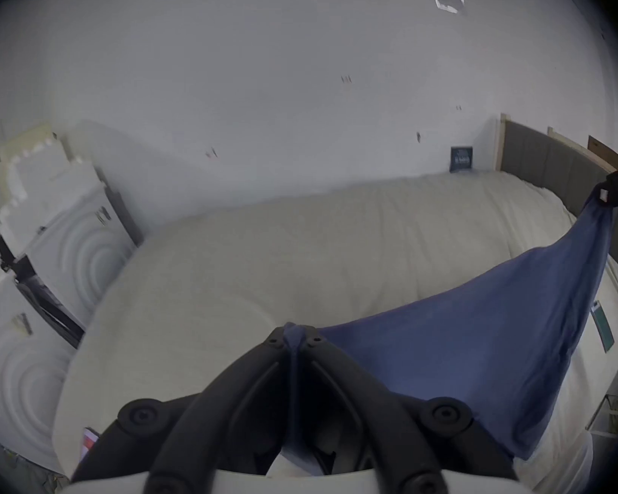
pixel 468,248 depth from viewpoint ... 503 mm.
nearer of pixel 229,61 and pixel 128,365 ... Pixel 128,365.
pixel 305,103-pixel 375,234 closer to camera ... Pixel 375,234.
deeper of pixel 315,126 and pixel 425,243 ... Pixel 315,126.
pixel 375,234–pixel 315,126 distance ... 544 mm.
